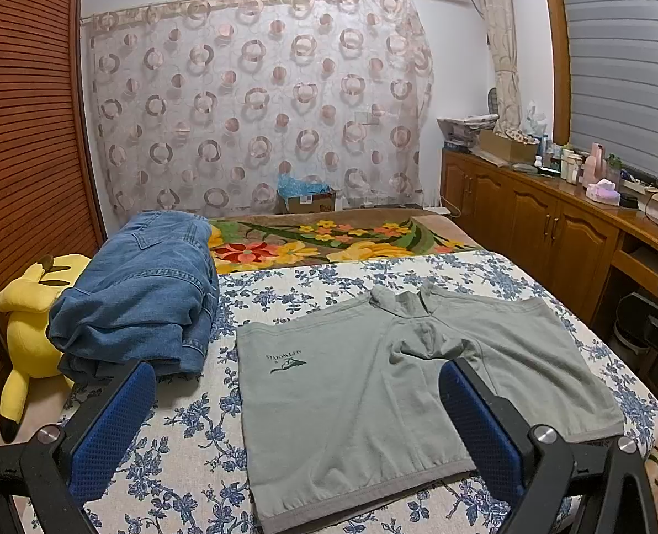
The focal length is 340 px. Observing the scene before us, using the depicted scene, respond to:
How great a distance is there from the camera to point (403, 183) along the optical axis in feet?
7.251

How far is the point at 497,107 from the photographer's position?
1.926 meters

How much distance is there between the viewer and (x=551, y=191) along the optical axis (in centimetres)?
129.1

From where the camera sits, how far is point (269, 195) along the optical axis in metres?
2.113

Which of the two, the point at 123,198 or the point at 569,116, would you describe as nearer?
the point at 569,116

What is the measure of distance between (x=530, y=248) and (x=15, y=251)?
79.31 inches

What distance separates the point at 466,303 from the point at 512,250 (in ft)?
4.741

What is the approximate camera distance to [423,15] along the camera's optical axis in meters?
1.765

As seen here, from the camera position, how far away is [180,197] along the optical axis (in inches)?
79.31

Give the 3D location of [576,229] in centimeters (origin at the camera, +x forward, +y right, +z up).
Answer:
(116.8, 106.2, 15.7)

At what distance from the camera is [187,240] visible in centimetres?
38.1

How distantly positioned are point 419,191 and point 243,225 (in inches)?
53.62

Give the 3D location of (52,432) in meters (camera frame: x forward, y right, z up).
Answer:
(0.055, -0.066, -0.041)

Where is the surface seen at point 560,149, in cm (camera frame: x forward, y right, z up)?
(149.2, 129.6, 64.3)

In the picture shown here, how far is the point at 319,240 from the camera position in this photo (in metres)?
1.292

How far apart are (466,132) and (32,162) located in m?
2.216

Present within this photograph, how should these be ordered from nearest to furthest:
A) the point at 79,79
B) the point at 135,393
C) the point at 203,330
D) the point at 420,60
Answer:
the point at 135,393 → the point at 203,330 → the point at 79,79 → the point at 420,60

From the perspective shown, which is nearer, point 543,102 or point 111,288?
point 111,288

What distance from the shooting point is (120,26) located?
4.738 feet

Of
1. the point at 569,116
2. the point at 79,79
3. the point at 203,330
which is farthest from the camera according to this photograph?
the point at 569,116

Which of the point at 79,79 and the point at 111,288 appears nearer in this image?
the point at 111,288

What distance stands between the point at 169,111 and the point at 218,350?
195.0 centimetres

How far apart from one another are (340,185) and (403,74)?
0.861 meters
